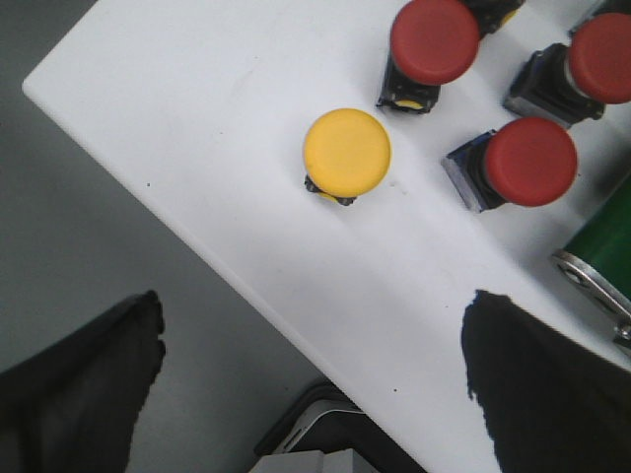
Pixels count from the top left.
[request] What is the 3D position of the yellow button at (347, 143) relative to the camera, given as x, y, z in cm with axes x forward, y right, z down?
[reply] (20.6, 1.3, -3.0)
